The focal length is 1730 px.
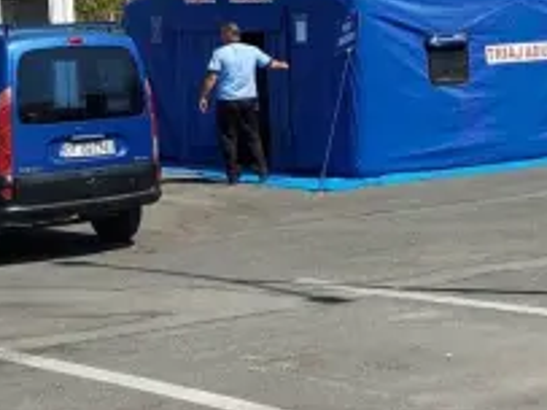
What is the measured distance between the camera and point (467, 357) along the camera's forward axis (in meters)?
8.84

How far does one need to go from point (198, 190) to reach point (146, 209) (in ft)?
7.01

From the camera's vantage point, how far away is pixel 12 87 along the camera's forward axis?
1250 centimetres

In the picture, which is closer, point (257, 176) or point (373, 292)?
point (373, 292)

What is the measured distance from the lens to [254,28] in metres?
20.1

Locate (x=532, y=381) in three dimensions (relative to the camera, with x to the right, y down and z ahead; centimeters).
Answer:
(121, 83, 824)

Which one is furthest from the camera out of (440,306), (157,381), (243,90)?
(243,90)

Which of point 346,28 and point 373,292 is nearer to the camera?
point 373,292

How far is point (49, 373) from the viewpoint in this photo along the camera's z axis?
859 centimetres

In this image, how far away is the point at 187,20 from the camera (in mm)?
21186

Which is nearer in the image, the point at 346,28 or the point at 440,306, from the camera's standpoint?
the point at 440,306

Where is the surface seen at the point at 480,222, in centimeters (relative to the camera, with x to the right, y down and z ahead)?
(177, 15, 1499)

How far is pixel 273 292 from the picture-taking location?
1118 centimetres

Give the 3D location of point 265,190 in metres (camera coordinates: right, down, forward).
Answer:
(-0.09, -0.16, 18.19)

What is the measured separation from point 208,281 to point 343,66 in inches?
301

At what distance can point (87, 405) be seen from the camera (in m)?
7.82

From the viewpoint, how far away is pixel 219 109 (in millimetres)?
18569

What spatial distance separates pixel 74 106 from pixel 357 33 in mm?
6502

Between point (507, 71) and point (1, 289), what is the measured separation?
1032 centimetres

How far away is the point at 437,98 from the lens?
19831 millimetres

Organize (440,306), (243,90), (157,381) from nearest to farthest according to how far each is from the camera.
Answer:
(157,381)
(440,306)
(243,90)

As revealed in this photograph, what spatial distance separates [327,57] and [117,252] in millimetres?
6283

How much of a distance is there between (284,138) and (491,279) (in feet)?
28.2
